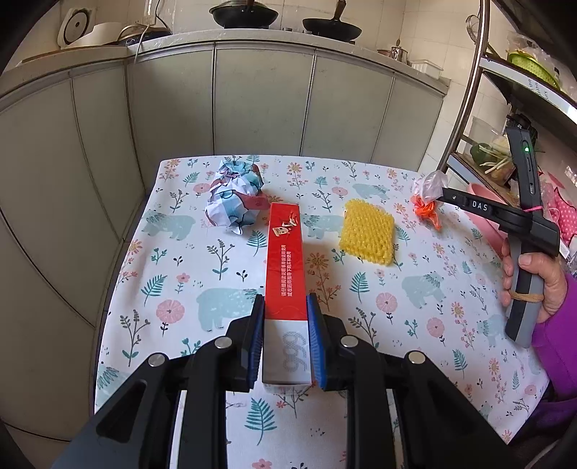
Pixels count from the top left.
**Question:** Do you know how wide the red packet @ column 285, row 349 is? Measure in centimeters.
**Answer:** about 2.2 centimeters

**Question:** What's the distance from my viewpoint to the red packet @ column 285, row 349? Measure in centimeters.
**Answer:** about 9.9 centimeters

